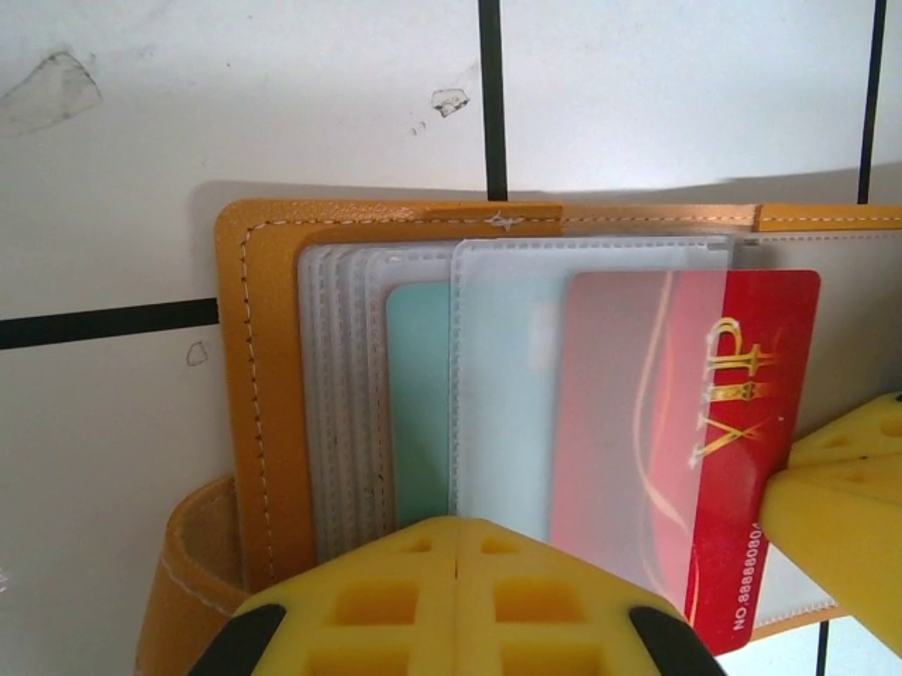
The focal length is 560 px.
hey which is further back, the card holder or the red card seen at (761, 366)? the red card
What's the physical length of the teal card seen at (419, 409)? 3.8 centimetres
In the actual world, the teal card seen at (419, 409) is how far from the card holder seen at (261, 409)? 2.3 centimetres
